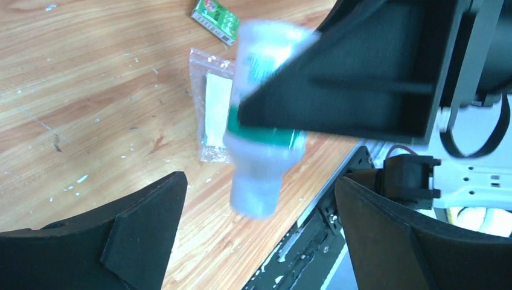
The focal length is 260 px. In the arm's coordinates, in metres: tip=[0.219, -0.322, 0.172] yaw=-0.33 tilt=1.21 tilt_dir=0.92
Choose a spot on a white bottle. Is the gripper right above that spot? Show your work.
White bottle: pixel (265, 150)
Where the gripper would land: (259, 180)
Error right in the image ≈ -0.017 m, ignoring height (the point only appears right of the landing spot because of the viewpoint)
Error up in the image ≈ 0.011 m
Image right, in the arm's axes = (cos(yaw), sin(yaw)) = (cos(-0.33), sin(-0.33)) = (0.946, -0.324)
Image up, in the arm's axes = (-sin(yaw), cos(yaw)) = (0.324, 0.946)
Move = error right × image right + error up × image up = -0.017 × (0.946, -0.324) + 0.011 × (0.324, 0.946) = (-0.013, 0.016) m
New position = tip + move = (0.219, -0.322) + (-0.013, 0.016) = (0.206, -0.306) m
Distance to move = √((-0.013)² + 0.016²) = 0.021 m
Lined up (within 0.02 m)? 0.021 ≥ 0.02, so no
